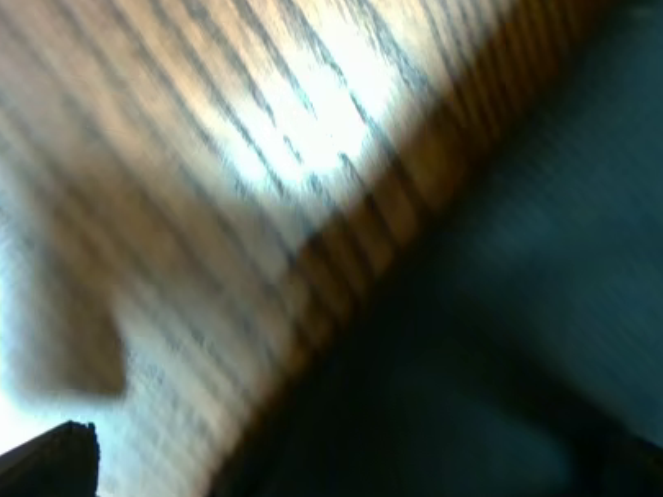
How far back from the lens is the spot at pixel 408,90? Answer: 0.103 meters
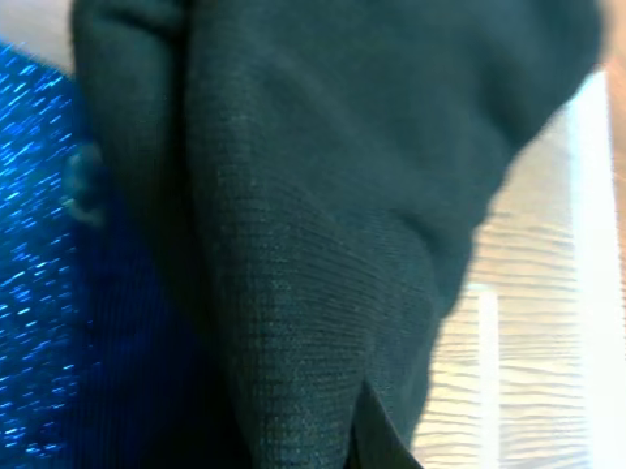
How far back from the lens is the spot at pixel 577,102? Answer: 0.464 meters
